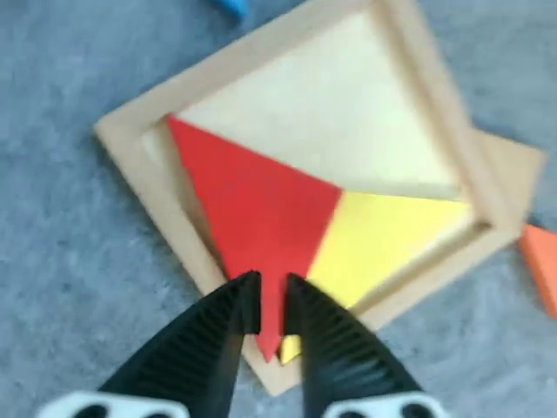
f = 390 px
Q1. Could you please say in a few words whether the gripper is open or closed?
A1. Slightly open, nearly closed

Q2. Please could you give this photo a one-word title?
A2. Puzzle

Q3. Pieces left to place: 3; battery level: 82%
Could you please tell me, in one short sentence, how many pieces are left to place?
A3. There are 3 pieces left to place.

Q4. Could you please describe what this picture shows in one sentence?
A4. A gripper with black fingers reaches over a shallow wooden tray holding flat coloured puzzle pieces on a mottled grey surface.

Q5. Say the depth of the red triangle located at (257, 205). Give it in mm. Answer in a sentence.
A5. In camera coordinates, the red triangle located at (257, 205) has a depth of 142 mm.

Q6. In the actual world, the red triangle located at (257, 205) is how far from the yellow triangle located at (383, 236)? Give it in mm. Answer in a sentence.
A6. Between the red triangle located at (257, 205) and the yellow triangle located at (383, 236), the distance is 51 mm.

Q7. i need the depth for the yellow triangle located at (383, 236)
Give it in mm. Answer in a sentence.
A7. The yellow triangle located at (383, 236) lies at roughly 153 mm from the camera.

